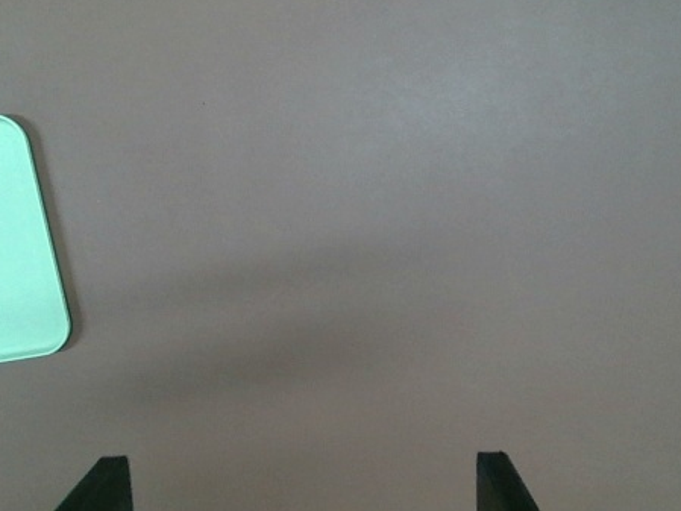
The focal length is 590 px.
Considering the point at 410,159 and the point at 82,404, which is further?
the point at 82,404

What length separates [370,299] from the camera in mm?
633

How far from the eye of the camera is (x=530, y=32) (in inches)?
23.11

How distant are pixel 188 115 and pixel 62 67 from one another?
14.3cm

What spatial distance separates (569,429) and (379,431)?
0.683 ft

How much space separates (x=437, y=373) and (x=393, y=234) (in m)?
0.161

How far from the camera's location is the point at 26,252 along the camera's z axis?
64.0 centimetres

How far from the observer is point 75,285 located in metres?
0.647

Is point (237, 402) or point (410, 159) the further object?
point (237, 402)

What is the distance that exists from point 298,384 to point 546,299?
28.4cm

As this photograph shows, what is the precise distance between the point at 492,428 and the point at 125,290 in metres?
0.431

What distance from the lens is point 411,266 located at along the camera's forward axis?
0.626 meters

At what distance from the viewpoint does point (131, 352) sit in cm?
65.5

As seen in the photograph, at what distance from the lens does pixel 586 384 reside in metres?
0.635

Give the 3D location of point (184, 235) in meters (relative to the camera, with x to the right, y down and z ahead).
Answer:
(-0.168, -0.021, 0.633)

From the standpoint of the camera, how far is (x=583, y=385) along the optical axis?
635 millimetres

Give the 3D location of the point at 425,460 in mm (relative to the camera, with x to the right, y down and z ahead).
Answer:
(95, 228, 656)

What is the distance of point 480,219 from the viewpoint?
2.021ft

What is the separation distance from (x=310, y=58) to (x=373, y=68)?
6.6cm

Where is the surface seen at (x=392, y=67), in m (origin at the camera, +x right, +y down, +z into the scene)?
(0.053, -0.193, 0.599)
